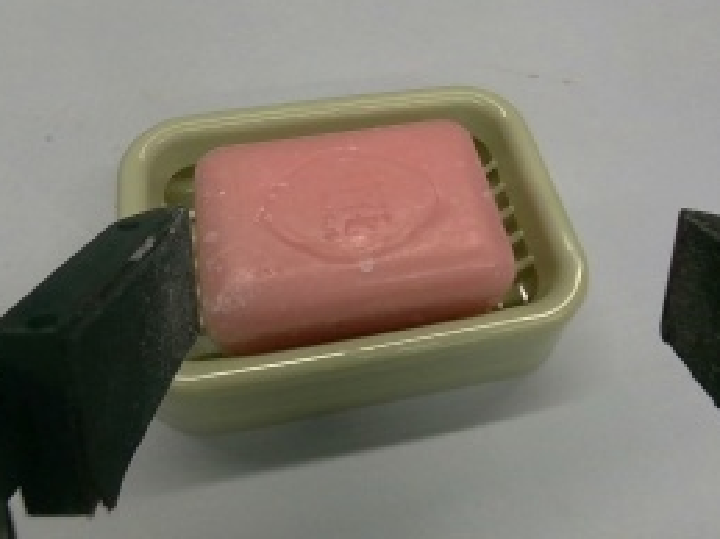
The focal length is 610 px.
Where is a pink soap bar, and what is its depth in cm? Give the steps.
Location: (354, 245)
Opposite edges: (338, 135), (363, 334)
Apparent size = √((363 - 338)² + (334 - 135)²) = 201 px
Physical size ≈ 5.2 cm
Depth = focal length · physical size / apparent size = 610 · 5.2 / 201 = 15.8 cm
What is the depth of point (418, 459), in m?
0.162
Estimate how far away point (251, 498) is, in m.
0.154
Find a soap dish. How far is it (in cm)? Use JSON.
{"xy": [259, 390], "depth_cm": 14.4}
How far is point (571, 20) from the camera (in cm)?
26.5
